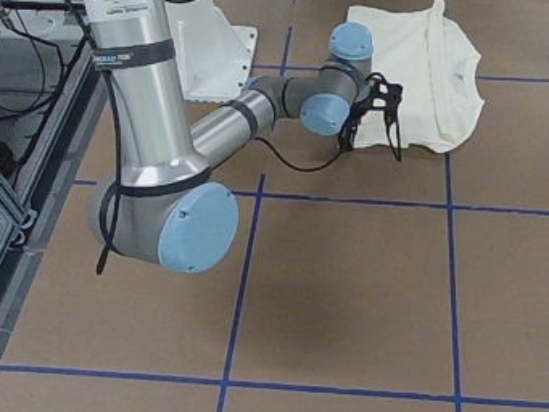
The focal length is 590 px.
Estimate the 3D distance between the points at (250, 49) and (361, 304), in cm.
75.0
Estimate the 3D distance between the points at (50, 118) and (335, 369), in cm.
184.1
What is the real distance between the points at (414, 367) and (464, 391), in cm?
9.2
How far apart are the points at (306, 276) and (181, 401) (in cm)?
31.5
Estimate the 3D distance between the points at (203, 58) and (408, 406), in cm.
91.8
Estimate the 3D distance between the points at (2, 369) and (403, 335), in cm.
70.1
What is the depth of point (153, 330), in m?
1.073
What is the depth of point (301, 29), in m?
1.561
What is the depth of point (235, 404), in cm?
99.9
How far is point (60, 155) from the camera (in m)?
2.407
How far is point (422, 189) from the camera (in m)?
1.263
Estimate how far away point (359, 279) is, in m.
1.132
